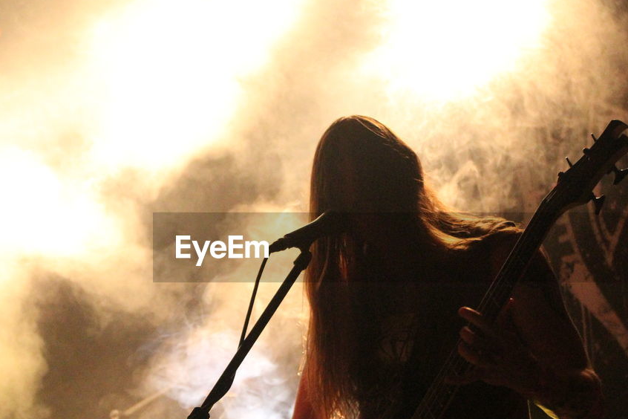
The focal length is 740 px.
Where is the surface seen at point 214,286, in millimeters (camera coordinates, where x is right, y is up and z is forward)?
(-673, -522, 4992)

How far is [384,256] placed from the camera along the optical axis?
1880 mm

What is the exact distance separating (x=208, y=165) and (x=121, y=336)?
133cm

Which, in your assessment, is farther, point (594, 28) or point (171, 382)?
point (171, 382)

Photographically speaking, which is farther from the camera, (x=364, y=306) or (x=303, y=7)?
(x=303, y=7)

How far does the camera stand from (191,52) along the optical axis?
4525 millimetres

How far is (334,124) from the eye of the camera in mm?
2081

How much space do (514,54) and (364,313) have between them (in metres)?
2.75

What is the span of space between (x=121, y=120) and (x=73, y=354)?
1.67 meters

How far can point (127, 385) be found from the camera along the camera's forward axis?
5.03 meters

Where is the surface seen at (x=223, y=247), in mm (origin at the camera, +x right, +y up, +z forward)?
(-599, -249, 4890)

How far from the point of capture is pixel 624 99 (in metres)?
3.95

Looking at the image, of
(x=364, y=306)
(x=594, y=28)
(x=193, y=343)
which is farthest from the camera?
(x=193, y=343)

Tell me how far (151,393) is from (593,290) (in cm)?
290

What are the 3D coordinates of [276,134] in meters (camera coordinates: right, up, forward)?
(-0.24, 0.48, 4.80)

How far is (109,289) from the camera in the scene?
194 inches

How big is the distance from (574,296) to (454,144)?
42.8 inches

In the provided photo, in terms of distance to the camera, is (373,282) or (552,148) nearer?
(373,282)

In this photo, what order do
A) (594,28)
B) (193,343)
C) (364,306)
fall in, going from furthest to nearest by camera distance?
(193,343) → (594,28) → (364,306)

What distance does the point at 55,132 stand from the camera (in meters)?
4.48

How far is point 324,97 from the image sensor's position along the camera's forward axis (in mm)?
4630

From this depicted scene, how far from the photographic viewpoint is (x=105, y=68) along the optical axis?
445cm

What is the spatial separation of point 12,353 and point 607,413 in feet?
11.8
